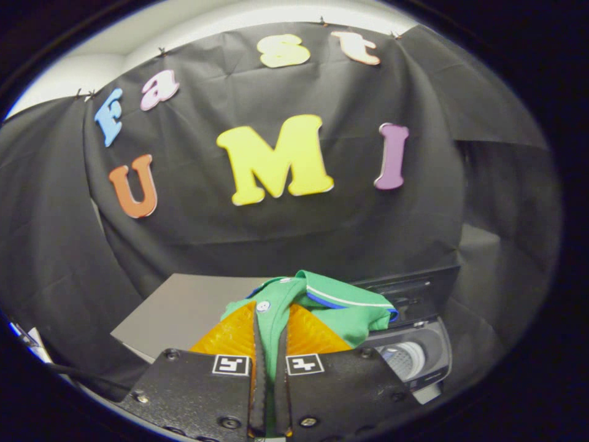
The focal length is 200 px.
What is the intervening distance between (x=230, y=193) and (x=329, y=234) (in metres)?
0.422

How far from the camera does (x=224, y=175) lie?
0.643 metres

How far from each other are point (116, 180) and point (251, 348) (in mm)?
1045

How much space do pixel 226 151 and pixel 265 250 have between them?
0.463m

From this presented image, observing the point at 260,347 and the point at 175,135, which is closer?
the point at 260,347

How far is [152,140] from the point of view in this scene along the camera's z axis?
578 millimetres

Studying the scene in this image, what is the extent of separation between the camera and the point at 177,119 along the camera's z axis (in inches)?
21.55

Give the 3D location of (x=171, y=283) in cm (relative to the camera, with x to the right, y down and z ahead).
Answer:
(-34.7, 20.9, 45.8)

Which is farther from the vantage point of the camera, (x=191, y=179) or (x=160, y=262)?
(x=160, y=262)

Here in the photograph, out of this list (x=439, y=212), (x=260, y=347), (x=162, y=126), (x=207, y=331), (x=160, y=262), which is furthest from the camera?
(x=160, y=262)

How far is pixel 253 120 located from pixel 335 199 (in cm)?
43.7

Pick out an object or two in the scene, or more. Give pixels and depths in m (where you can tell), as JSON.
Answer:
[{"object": "black cloth wall", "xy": [218, 240], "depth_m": 0.762}, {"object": "thin cable", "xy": [70, 369]}, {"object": "green garment", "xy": [340, 304]}, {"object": "washing machine", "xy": [417, 353]}]

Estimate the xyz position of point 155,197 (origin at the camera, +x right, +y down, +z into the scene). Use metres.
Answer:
(-0.579, -0.115, 0.676)

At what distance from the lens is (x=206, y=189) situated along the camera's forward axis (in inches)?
26.16

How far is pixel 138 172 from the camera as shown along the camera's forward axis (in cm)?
63.1

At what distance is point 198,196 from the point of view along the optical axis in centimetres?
67.6

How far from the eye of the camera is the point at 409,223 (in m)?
0.796

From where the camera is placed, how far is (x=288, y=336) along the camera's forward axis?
90 mm
